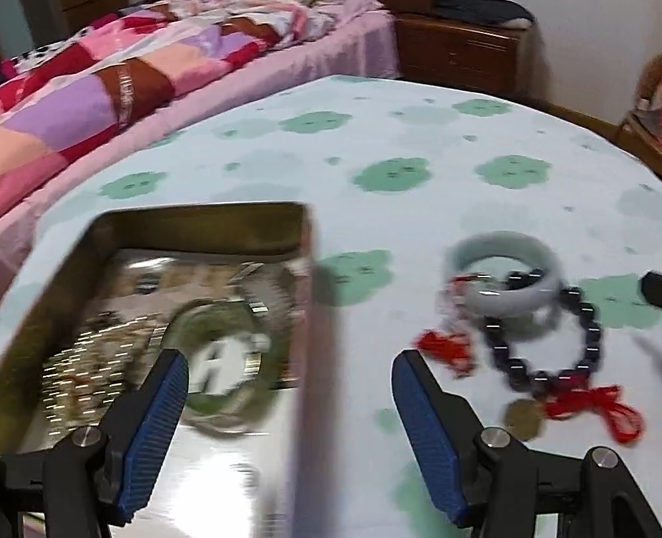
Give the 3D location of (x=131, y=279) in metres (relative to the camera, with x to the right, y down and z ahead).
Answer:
(-0.137, 0.008, 0.254)

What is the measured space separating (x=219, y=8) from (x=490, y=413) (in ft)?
5.360

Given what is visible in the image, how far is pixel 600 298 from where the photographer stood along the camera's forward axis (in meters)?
0.219

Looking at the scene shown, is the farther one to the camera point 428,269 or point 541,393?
point 428,269

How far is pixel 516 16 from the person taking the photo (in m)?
1.298

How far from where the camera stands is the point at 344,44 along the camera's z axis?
128.1 cm

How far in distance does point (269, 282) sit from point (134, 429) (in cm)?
16.0

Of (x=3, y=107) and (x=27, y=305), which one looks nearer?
(x=27, y=305)

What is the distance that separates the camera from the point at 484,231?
0.273m

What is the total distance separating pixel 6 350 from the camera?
151 millimetres

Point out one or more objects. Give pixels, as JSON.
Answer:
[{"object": "darker green bangle", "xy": [222, 364]}]

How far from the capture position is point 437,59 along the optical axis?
4.822 ft

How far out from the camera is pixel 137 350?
0.200m

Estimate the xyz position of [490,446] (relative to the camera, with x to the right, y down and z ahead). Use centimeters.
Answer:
(3.5, 3.8, 7.5)

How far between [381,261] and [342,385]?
0.303ft

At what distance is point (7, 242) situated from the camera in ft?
1.961

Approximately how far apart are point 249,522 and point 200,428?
2.15 inches

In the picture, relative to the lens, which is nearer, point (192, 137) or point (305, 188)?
point (305, 188)
